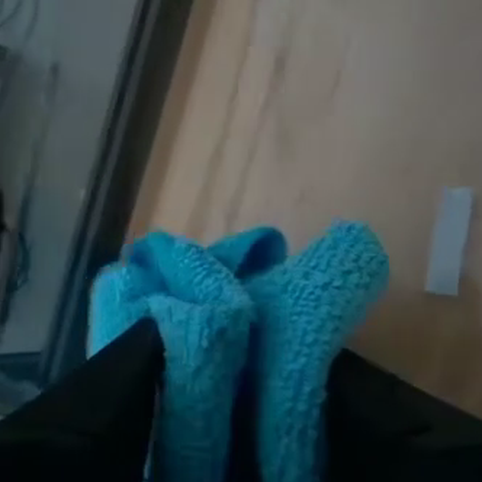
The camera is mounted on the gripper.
How far from the tips of my gripper is the bunched blue towel at (246, 349) (inches)?
Answer:
1.0 inches
